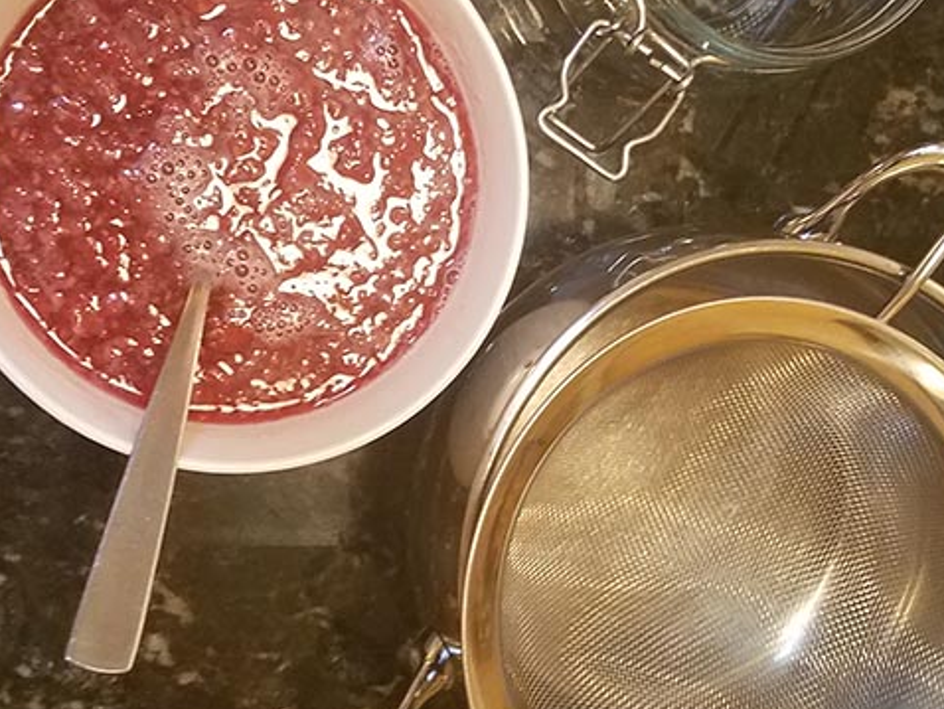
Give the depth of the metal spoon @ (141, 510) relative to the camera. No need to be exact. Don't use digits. fifty-nine centimetres
